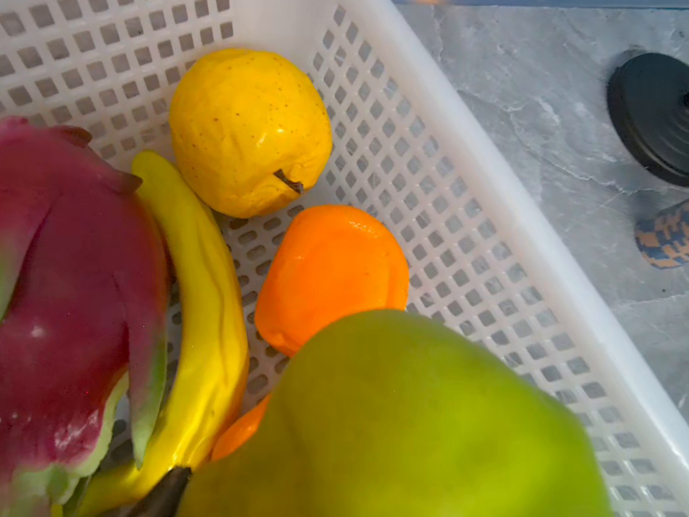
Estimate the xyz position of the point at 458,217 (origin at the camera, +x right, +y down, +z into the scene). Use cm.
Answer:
(5.0, -1.8, 19.5)

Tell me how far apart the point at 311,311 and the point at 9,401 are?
0.105 meters

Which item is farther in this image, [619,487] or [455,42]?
[455,42]

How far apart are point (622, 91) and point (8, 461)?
0.432 m

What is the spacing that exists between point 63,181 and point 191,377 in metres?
0.087

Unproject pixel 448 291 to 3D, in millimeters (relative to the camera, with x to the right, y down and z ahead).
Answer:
(51, 15, 217)

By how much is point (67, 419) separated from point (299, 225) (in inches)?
4.26

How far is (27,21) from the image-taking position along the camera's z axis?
170 millimetres

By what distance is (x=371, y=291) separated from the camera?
203 mm

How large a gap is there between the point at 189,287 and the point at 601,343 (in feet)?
0.563

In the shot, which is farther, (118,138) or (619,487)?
(118,138)

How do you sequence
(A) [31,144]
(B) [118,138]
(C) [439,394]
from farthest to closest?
(B) [118,138] → (A) [31,144] → (C) [439,394]

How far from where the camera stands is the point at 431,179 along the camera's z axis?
7.80 inches

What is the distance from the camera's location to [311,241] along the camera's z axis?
200 mm

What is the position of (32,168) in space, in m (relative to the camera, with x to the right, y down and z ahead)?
(-0.111, -0.031, 0.164)

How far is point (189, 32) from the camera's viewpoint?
0.206 m

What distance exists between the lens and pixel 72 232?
16.2 cm

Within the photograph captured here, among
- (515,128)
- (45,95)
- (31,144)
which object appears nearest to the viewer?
(31,144)

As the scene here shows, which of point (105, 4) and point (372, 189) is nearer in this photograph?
point (105, 4)

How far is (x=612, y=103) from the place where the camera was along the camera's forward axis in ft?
1.154

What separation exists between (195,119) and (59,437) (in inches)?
4.80

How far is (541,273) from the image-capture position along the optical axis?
174 mm

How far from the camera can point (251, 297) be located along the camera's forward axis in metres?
0.243
